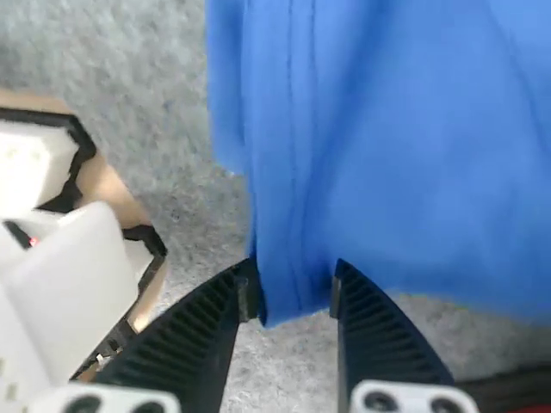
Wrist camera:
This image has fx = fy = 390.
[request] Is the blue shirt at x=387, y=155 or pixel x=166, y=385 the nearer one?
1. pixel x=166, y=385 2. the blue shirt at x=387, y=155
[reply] 1
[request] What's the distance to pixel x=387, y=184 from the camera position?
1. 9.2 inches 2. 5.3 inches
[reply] 2
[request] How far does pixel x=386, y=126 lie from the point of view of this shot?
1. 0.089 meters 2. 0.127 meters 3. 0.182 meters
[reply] 2
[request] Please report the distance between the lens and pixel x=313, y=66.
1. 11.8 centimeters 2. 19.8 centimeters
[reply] 1
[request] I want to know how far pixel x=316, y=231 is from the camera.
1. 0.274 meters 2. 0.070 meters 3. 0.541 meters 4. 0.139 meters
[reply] 4
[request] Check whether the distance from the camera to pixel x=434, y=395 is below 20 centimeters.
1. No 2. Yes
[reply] 2
